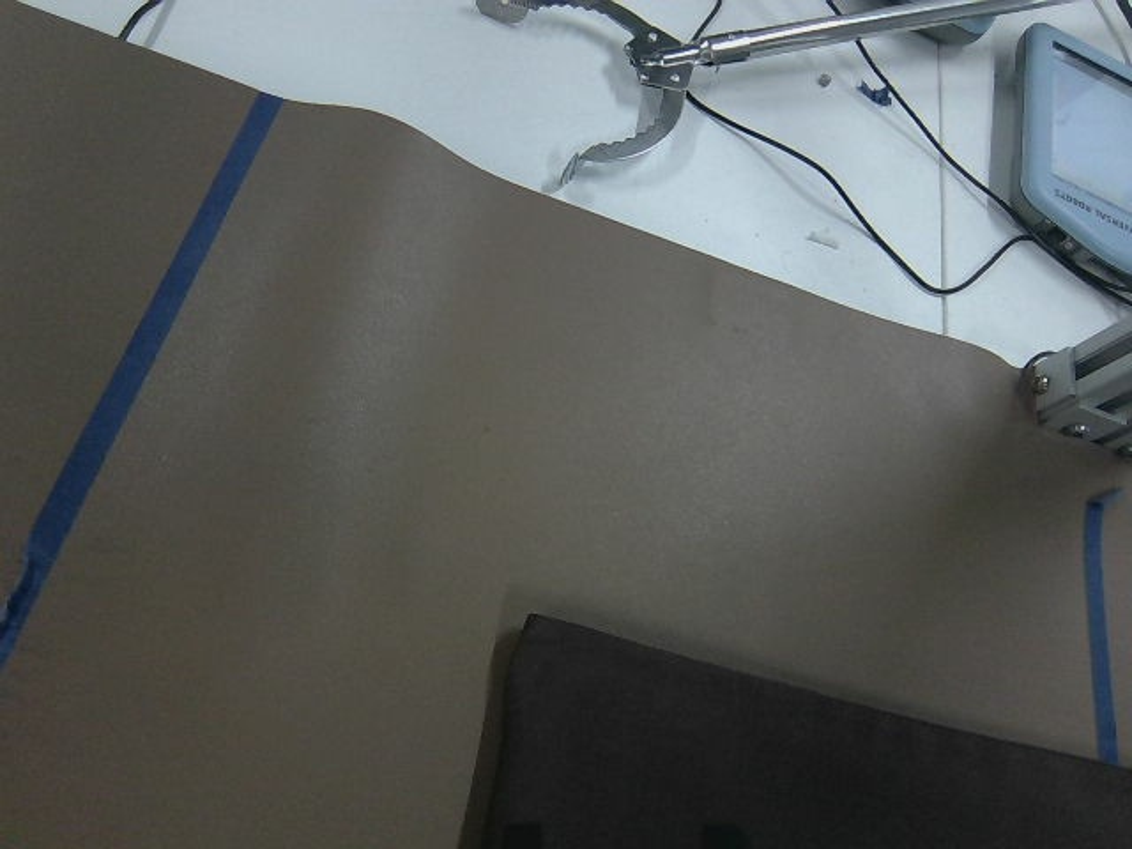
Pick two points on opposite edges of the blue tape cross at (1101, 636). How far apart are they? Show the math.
Real size: about 12.1 cm
Edge pixels: (1101, 759), (1102, 494)
Size in the image = sqrt((1102 - 1101)^2 + (759 - 494)^2) = 265 px
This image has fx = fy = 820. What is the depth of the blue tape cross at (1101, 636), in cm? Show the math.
Distance = focal length * real size / size in the image = 820 * 12.1 / 265 = 37.4 cm
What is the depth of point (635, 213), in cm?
50.7
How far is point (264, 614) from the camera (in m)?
0.261
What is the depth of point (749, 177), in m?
0.547
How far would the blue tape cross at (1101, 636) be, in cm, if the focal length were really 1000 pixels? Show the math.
Distance = focal length * real size / size in the image = 1000 * 12.1 / 265 = 45.7 cm
